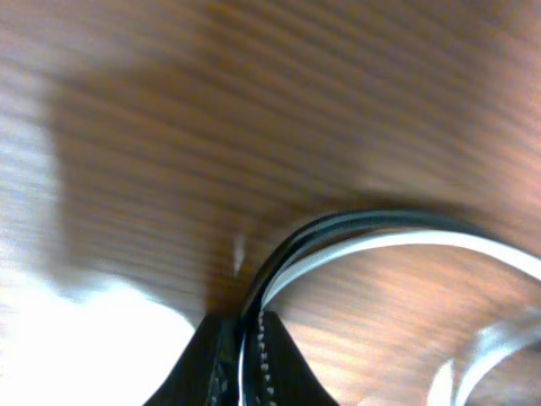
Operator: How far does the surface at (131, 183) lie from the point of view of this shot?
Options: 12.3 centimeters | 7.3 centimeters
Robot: 7.3 centimeters
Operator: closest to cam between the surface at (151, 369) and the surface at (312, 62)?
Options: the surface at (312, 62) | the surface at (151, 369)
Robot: the surface at (312, 62)
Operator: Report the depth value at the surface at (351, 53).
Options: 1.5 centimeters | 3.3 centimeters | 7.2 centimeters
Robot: 7.2 centimeters
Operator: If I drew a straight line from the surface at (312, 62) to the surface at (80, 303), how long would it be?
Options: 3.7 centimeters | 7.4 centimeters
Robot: 7.4 centimeters
